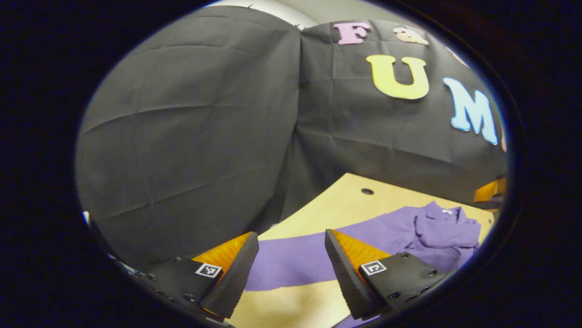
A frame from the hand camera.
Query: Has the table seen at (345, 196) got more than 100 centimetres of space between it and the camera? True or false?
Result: False
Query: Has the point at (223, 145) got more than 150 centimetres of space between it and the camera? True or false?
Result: False
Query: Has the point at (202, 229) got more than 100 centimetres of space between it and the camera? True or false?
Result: False
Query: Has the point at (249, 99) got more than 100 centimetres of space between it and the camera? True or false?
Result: False
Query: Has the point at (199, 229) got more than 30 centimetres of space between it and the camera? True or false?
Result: True
